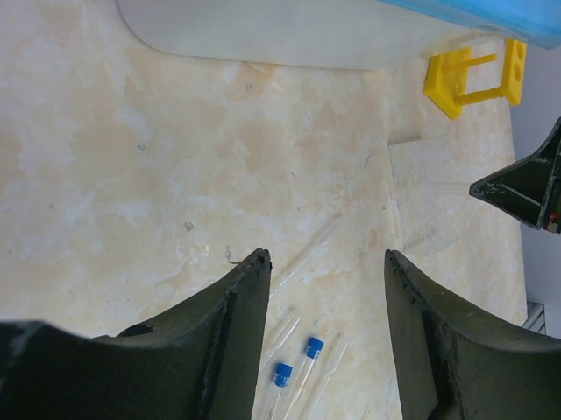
<question>Left of the end effector or right of it, where's the blue cap seen at column 283, row 371? Tell me briefly.</question>
<answer>Left.</answer>
<question>Along the gripper's pointing direction, how far is the fingertip plane from the yellow holed rack seen at column 448, row 65? Tell me briefly.</question>
<answer>Close to 386 millimeters.</answer>
<question>If the gripper moves 10 millimeters in the direction it points, is it still short of the blue cap seen at column 283, row 371, or not?</question>
<answer>Yes.</answer>
<question>how much to nudge the hand left or right for the yellow holed rack seen at column 448, row 65
Tell me briefly.</question>
<answer>Estimate: 159 millimeters right.</answer>
